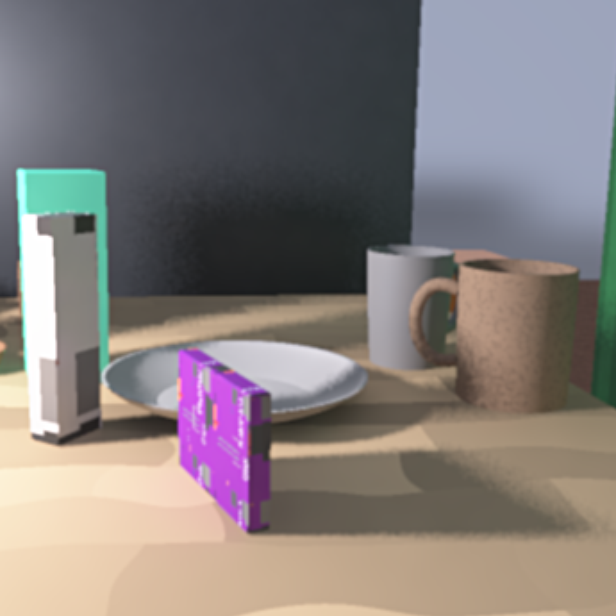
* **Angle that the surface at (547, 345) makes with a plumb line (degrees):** 1
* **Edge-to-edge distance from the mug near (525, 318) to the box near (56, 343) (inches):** 9.2
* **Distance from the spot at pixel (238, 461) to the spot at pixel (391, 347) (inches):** 12.0
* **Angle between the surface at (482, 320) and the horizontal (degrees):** 89
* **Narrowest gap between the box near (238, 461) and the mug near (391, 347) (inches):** 9.7
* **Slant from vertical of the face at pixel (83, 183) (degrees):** 1
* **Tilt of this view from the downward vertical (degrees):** 79
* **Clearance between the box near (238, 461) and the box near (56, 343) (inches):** 3.1
